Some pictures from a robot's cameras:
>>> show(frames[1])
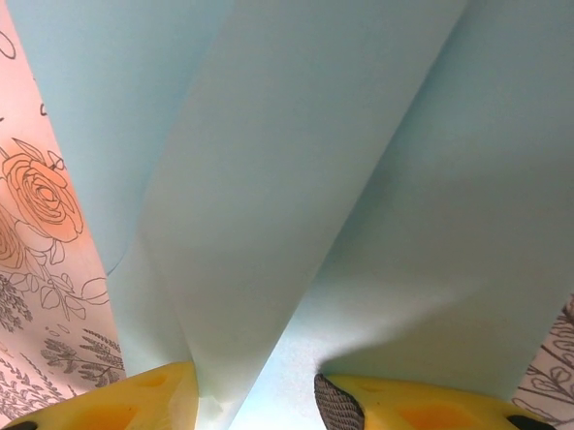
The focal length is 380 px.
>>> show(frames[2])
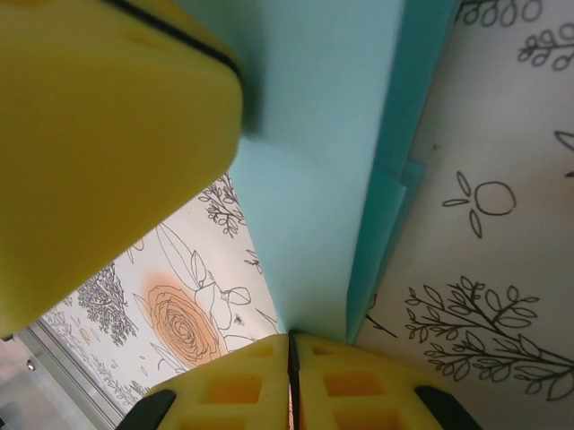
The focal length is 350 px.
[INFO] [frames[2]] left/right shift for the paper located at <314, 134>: Right 3 millimeters
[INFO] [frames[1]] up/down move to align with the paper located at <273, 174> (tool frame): Up 54 millimeters
